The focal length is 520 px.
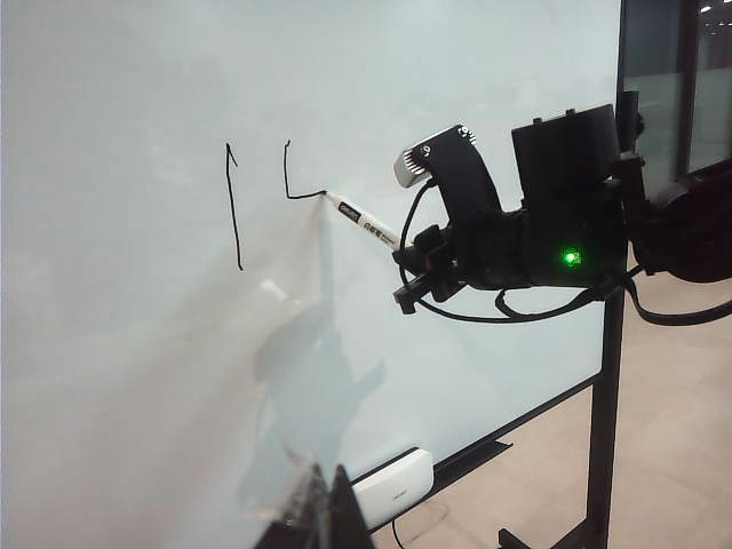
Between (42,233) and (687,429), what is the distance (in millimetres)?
2045

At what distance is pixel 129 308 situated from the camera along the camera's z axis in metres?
0.455

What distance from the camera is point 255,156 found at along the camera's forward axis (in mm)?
489

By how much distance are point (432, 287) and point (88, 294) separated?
285 millimetres

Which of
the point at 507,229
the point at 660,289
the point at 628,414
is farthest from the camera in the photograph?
the point at 660,289

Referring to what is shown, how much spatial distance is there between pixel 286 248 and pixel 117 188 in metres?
0.163

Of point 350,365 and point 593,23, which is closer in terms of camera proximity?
point 350,365

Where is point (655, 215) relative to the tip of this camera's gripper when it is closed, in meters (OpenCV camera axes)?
(0.174, -0.074, 0.213)

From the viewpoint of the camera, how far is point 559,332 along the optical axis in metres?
0.840

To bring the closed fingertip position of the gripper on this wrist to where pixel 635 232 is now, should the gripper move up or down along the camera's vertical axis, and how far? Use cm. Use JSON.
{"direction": "up", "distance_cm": 6.4}

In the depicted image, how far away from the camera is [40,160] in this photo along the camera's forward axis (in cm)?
39.4

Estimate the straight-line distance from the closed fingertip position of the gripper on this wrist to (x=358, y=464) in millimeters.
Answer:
588

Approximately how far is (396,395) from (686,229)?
17.00 inches

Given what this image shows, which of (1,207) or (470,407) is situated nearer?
(1,207)

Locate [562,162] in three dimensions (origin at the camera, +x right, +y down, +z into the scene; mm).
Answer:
(112, -68, 312)

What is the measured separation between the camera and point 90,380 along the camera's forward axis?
1.474ft

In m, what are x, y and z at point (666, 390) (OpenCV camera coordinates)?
(1.153, 0.456, 2.073)

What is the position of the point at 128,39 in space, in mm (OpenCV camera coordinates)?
(-194, -186, 410)

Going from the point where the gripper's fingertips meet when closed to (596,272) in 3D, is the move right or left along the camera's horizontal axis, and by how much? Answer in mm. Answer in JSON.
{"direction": "right", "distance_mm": 148}

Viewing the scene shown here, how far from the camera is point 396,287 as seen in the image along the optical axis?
623mm

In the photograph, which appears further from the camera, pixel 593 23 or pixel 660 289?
pixel 660 289

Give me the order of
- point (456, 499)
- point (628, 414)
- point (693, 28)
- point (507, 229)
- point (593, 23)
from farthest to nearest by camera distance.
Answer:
point (693, 28), point (628, 414), point (456, 499), point (593, 23), point (507, 229)

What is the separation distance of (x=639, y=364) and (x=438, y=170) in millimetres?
2253

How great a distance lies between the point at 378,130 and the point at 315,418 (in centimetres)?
32.9

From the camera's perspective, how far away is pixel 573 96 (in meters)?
0.733

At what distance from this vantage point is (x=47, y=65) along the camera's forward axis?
1.259ft

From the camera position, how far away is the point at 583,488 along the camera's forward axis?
160.2 centimetres
